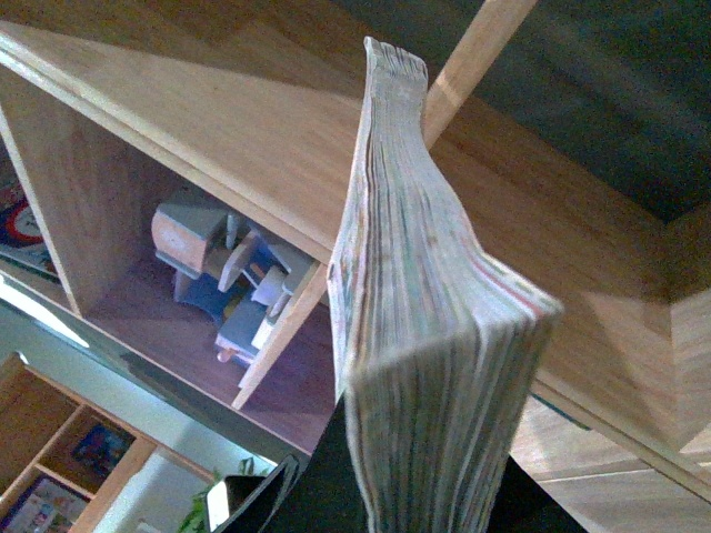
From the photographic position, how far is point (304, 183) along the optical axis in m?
0.359

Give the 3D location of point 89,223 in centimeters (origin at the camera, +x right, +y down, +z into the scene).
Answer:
(-39.4, -7.1, 65.0)

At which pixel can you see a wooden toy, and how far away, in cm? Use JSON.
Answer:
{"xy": [228, 279], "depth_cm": 59.4}

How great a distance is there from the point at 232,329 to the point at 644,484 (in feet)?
2.094

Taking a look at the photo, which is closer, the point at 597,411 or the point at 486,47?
the point at 486,47

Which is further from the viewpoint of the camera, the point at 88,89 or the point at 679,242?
the point at 679,242

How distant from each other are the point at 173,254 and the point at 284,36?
329mm

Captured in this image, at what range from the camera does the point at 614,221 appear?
19.96 inches

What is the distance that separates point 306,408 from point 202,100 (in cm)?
66.9

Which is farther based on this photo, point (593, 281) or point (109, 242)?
point (109, 242)

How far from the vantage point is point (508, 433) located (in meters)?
0.063

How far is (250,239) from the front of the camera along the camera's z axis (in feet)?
1.896

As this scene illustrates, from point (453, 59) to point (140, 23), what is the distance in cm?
31.3

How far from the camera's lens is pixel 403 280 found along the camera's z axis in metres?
0.066

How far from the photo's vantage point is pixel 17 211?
2.701ft

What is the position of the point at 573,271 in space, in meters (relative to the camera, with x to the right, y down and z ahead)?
(0.214, 0.000, 0.431)

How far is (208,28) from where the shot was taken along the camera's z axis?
1.333 feet

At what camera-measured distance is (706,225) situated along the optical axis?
0.488 m
